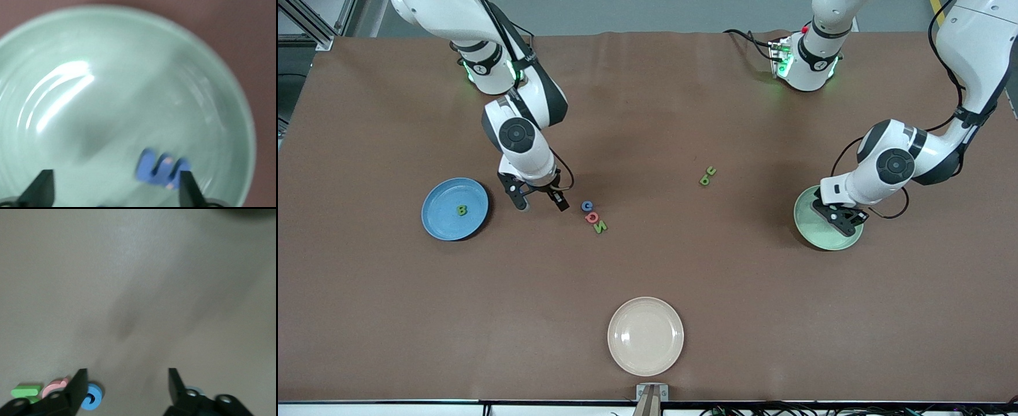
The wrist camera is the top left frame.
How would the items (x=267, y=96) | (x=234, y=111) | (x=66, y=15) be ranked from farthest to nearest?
(x=267, y=96) → (x=234, y=111) → (x=66, y=15)

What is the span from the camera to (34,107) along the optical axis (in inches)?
6.83

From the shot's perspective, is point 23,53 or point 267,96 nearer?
point 23,53

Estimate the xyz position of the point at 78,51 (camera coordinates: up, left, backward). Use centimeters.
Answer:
(3.5, 4.0, -16.1)

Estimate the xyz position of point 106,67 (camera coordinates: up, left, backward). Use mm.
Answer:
(25, 22, -165)

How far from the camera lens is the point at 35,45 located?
15.2cm

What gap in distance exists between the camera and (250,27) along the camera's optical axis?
0.534 feet

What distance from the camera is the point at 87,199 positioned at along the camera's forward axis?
197mm

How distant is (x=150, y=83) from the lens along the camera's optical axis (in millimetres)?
169

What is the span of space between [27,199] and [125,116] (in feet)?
0.27

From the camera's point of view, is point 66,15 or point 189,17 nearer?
point 66,15

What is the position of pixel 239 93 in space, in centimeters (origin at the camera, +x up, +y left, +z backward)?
(0.6, -6.1, -14.7)

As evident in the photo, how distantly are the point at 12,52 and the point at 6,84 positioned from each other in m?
0.03

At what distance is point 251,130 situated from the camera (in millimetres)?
154

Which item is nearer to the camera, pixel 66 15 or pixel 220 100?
pixel 66 15

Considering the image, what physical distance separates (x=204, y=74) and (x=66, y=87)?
0.09 meters

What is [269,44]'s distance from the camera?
0.17 m

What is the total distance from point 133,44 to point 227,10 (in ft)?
0.21

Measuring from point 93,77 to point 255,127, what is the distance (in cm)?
12.4

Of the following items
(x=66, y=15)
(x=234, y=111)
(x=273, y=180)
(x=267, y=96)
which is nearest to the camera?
(x=66, y=15)

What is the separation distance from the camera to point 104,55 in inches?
6.40

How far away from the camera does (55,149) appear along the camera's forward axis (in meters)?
0.18

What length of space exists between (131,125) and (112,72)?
0.04 metres
